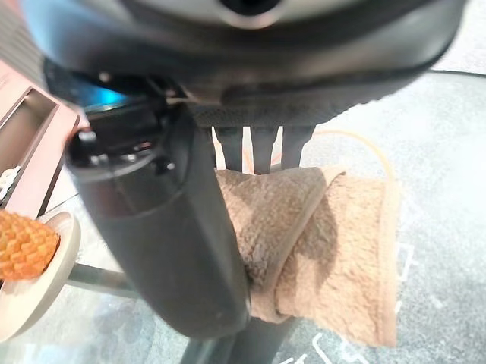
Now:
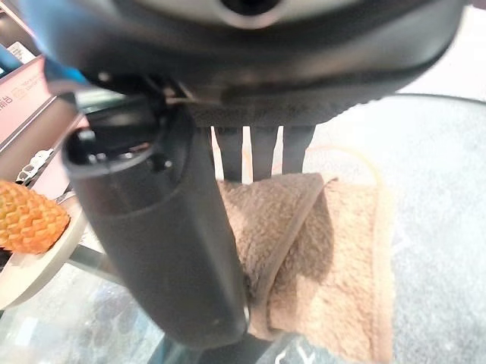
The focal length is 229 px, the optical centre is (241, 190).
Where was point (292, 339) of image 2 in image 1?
hidden
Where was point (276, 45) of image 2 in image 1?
on the gripper
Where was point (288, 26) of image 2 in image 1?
on the gripper
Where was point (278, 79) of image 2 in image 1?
on the gripper
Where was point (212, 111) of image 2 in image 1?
on the gripper
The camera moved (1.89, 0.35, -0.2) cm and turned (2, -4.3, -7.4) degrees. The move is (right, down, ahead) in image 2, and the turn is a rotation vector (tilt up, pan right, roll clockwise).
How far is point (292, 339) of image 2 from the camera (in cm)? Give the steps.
In image 1: hidden, so can't triangulate
Estimated depth: about 13.8 cm
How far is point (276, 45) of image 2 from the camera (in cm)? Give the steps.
In image 1: it moves with the camera, so can't triangulate
Estimated depth: about 4.3 cm
